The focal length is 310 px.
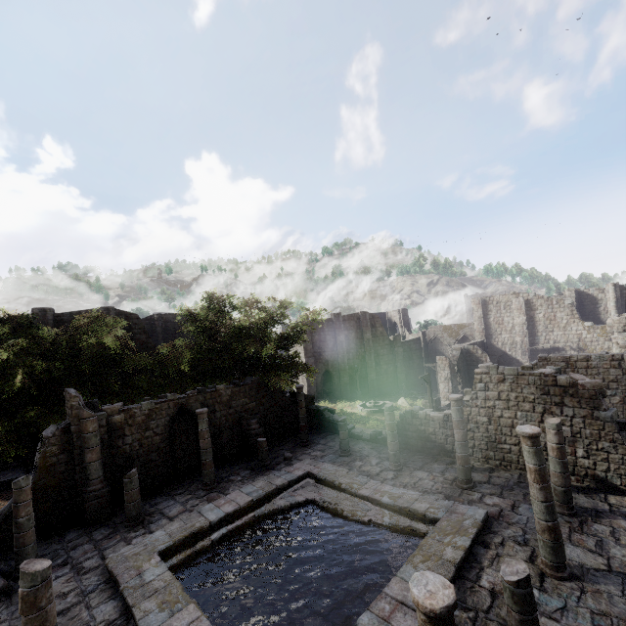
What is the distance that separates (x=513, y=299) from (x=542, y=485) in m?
39.3

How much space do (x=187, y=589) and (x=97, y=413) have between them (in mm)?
8976

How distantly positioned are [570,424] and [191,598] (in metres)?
15.7

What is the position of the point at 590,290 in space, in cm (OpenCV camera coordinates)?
(3873, -321, 4372)

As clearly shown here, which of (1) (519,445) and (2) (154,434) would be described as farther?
(2) (154,434)

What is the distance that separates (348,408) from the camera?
38188mm

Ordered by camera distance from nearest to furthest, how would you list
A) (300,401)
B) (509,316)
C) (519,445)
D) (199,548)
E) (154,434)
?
1. (199,548)
2. (519,445)
3. (154,434)
4. (300,401)
5. (509,316)

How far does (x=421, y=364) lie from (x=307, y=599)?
142ft

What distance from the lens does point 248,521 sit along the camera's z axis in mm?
13242

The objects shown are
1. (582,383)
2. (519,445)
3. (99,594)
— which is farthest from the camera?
(519,445)

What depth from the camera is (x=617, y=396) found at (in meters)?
20.9

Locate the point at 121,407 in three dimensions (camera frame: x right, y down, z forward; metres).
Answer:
(-9.77, 4.82, 15.98)

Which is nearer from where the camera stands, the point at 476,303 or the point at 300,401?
the point at 300,401

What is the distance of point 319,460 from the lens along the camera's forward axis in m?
18.4

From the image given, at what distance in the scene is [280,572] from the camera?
33.9 feet

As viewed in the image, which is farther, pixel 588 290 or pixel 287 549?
pixel 588 290

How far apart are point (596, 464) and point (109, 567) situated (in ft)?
61.7

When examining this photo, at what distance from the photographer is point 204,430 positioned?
16.1 meters

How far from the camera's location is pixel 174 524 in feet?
41.1

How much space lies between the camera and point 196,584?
33.3 feet

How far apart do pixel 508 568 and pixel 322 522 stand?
7897mm

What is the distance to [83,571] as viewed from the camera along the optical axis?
10984 millimetres

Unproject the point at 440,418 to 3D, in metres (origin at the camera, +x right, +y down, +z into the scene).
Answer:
(6.93, 5.71, 17.00)
